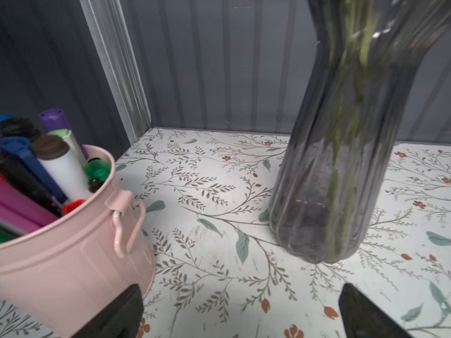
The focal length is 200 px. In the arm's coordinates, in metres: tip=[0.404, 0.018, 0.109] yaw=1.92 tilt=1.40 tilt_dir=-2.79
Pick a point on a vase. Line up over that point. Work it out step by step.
Vase: pixel (376, 36)
Going straight down, the gripper lands: below the image
Error right in the image ≈ 0.068 m
Error up in the image ≈ 0.075 m
Image right, in the arm's axes = (cos(yaw), sin(yaw)) = (cos(1.92), sin(1.92)) = (-0.342, 0.940)
Image up, in the arm's axes = (-sin(yaw), cos(yaw)) = (-0.940, -0.342)
Move = error right * image right + error up * image up = 0.068 * (-0.342, 0.940) + 0.075 * (-0.940, -0.342) = (-0.094, 0.038) m
Target = tip + move = (0.404, 0.018) + (-0.094, 0.038) = (0.310, 0.056) m
Length of the move = sqrt((-0.094)^2 + 0.038^2) = 0.101 m
Lined up already (within 0.02 m)? 0.101 >= 0.02, so no
